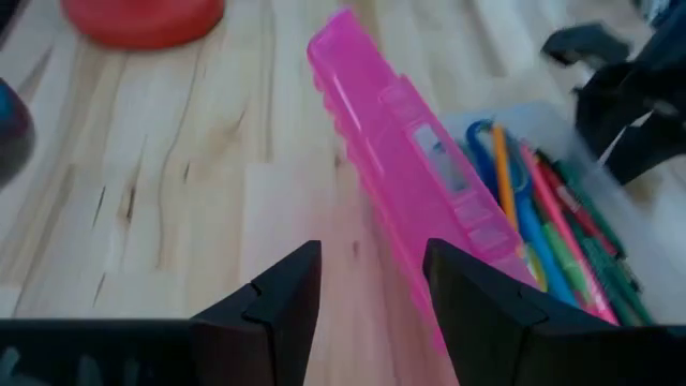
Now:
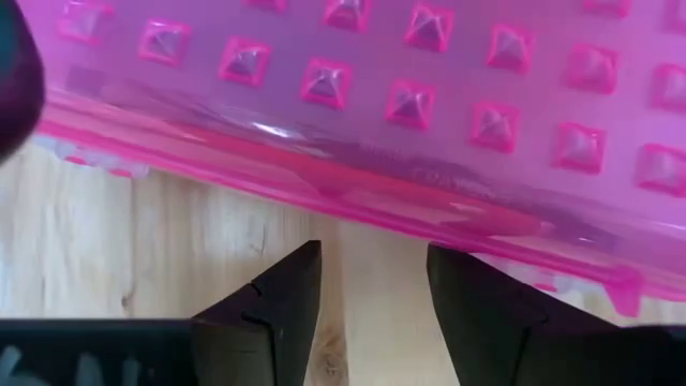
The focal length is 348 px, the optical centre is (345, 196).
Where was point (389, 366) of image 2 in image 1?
out of view
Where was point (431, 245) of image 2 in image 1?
on the gripper
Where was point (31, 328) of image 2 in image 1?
on the gripper
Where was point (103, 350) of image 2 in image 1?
on the gripper
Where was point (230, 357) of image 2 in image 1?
on the gripper
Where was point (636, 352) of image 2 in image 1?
on the gripper
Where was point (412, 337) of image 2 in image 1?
out of view
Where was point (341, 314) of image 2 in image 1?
out of view
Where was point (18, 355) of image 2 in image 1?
on the gripper
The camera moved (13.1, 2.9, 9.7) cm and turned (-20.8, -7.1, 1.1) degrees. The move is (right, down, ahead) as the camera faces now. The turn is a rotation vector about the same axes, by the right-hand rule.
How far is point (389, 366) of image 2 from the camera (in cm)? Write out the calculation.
In image 1: out of view, so can't triangulate
Depth ~ 12.2 cm
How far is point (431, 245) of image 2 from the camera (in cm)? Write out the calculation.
In image 1: it moves with the camera, so can't triangulate
Depth ~ 10.2 cm
